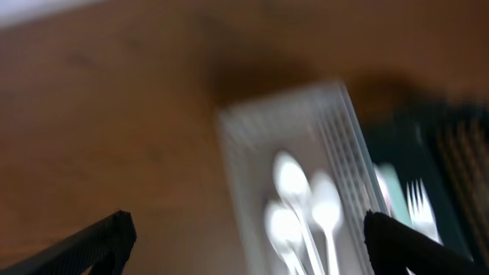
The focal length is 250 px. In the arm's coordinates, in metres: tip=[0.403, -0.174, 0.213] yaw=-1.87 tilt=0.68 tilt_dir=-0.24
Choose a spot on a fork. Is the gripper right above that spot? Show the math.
Fork: pixel (423, 221)
Going straight down, the gripper lands at: (254, 203)
Gap right in the picture ≈ 0.201 m
Gap up in the picture ≈ -0.018 m
Picture right, in the arm's axes = (cos(yaw), sin(yaw)) = (cos(-1.87), sin(-1.87)) = (-0.295, -0.956)
Picture up, in the arm's axes = (-sin(yaw), cos(yaw)) = (0.956, -0.295)
Move = gap right · picture right + gap up · picture up = 0.201 · (-0.295, -0.956) + (-0.018) · (0.956, -0.295) = (-0.077, -0.187) m
Goal = tip + move = (0.403, -0.174) + (-0.077, -0.187) = (0.326, -0.361) m
Length of the move = √((-0.077)² + (-0.187)²) = 0.202 m
Lined up (within 0.02 m)? 0.202 ≥ 0.02, so no
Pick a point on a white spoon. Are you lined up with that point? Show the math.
White spoon: pixel (289, 176)
Going straight down, the gripper lands at: (254, 203)
Gap right in the picture ≈ 0.045 m
Gap up in the picture ≈ 0.034 m
Picture right, in the arm's axes = (cos(yaw), sin(yaw)) = (cos(-1.87), sin(-1.87)) = (-0.295, -0.956)
Picture up, in the arm's axes = (-sin(yaw), cos(yaw)) = (0.956, -0.295)
Move = gap right · picture right + gap up · picture up = 0.045 · (-0.295, -0.956) + 0.034 · (0.956, -0.295) = (0.019, -0.053) m
Goal = tip + move = (0.403, -0.174) + (0.019, -0.053) = (0.422, -0.227) m
Length of the move = √(0.019² + (-0.053)²) = 0.056 m
Lined up (within 0.02 m)? 0.056 ≥ 0.02, so no
